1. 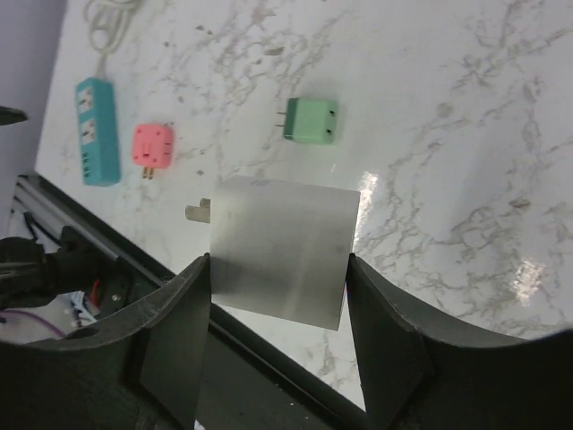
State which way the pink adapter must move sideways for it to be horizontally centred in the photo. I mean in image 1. Right.
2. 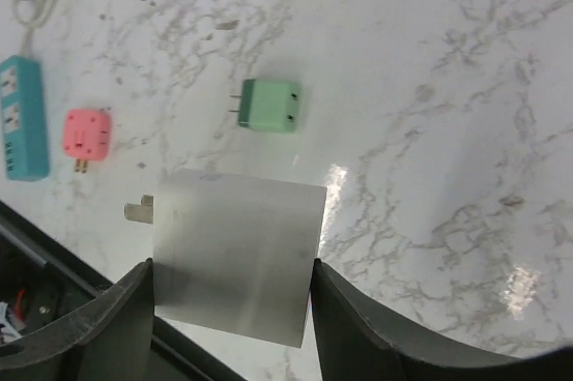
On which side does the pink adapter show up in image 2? Left.
